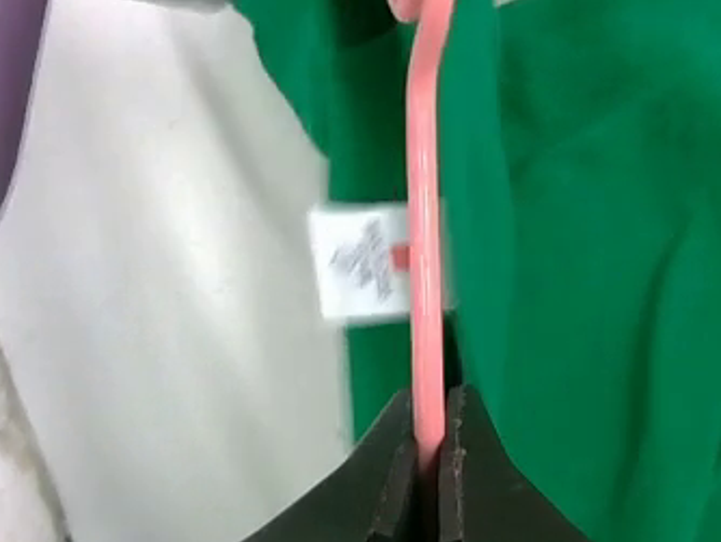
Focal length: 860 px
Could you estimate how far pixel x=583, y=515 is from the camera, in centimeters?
32.6 centimeters
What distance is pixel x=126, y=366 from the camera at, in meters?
0.380 meters
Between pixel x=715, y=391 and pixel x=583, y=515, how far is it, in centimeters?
7.6 centimeters
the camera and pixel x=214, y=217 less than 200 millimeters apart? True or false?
false
